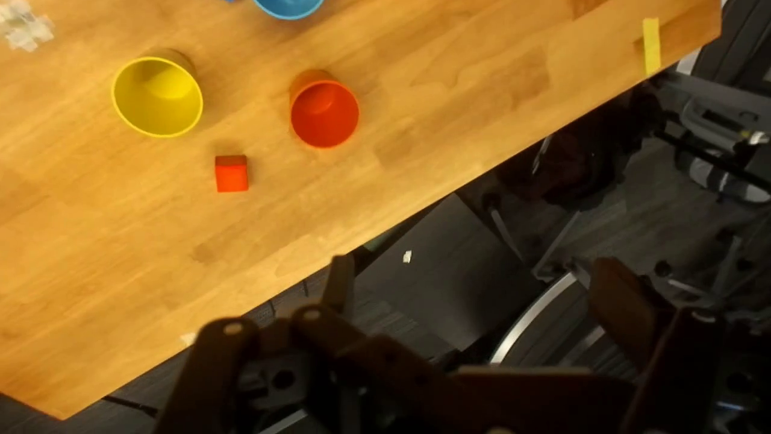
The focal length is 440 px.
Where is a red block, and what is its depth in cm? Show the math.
Location: (232, 175)
Endpoints: (230, 155), (232, 192)
Size in the image = √((232 - 230)² + (192 - 155)²) = 37 px
Physical size ≈ 4.5 cm
Distance from the camera = focal length × physical size / size in the image = 440 × 4.5 / 37 = 53.5 cm
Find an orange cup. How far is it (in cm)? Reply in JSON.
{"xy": [325, 116], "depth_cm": 54.7}
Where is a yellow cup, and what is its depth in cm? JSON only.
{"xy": [157, 99], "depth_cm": 49.1}
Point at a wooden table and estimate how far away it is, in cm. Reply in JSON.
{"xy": [415, 196], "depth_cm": 67.1}
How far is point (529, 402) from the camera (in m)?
0.087
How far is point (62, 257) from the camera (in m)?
0.567
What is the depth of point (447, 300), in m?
1.196
